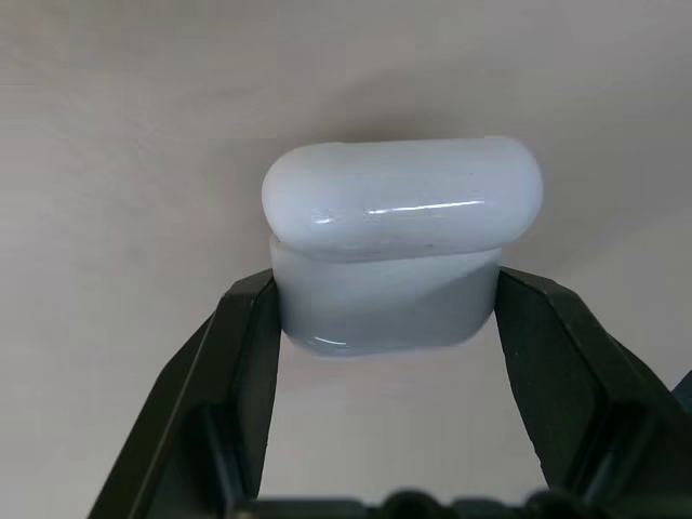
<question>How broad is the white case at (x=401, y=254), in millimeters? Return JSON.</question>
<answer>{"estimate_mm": 47}</answer>
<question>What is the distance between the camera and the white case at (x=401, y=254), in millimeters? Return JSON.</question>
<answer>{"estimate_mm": 81}</answer>
